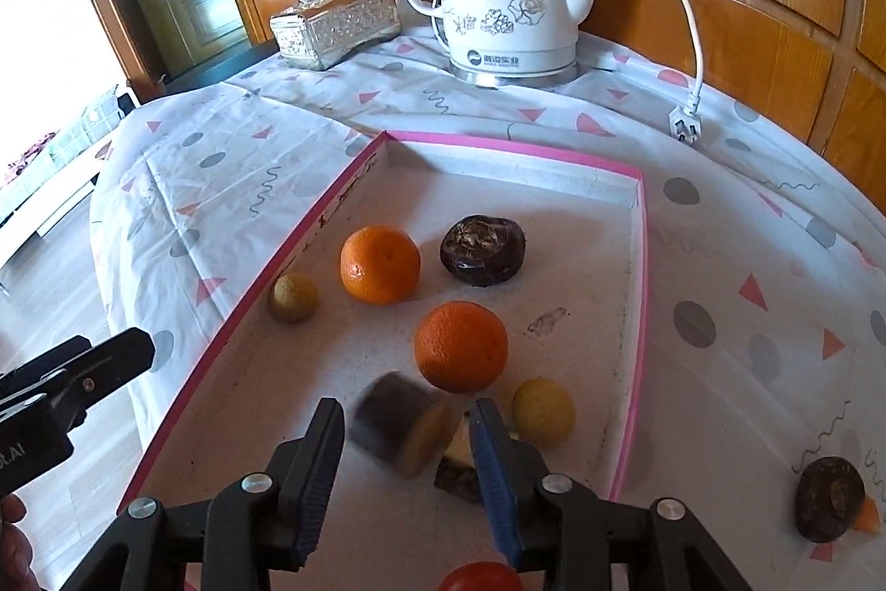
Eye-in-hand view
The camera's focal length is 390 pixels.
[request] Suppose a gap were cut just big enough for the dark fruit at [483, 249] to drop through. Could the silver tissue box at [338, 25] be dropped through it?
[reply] no
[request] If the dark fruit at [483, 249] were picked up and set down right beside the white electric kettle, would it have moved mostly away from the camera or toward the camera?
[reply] away from the camera
